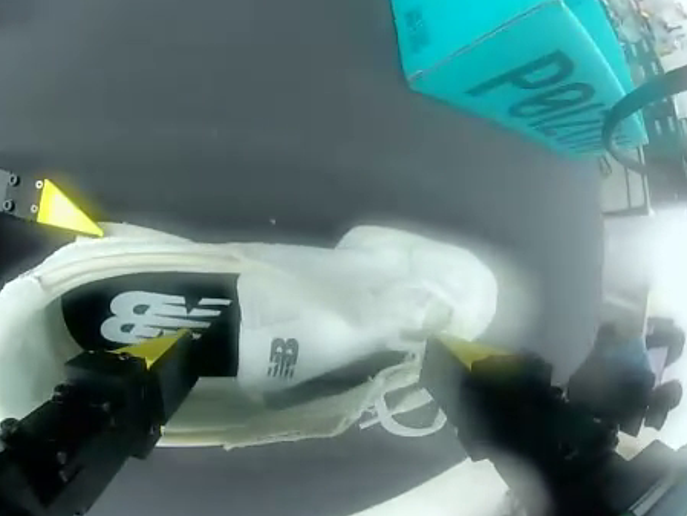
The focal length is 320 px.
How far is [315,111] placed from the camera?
8.05 inches

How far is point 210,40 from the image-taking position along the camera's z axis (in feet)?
0.541

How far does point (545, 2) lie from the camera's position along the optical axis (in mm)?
113

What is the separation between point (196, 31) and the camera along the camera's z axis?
0.522 ft

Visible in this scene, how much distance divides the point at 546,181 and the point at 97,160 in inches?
19.07

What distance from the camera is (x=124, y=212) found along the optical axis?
0.149 m

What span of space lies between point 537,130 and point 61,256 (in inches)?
17.33

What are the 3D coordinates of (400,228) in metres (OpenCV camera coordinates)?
(0.043, -0.021, 0.241)

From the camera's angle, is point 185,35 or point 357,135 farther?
point 357,135

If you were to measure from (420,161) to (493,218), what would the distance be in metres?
0.111

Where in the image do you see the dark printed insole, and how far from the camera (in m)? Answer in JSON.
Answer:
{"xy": [181, 311], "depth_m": 0.131}

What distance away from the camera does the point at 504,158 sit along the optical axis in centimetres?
31.5

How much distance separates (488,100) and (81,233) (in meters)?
0.324

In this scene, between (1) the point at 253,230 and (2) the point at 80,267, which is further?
(1) the point at 253,230

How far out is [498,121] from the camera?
302 millimetres

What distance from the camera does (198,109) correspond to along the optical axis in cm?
16.6

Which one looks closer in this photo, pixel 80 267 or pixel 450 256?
pixel 80 267

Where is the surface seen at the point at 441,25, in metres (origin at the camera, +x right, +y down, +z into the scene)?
(0.080, -0.172, 0.190)
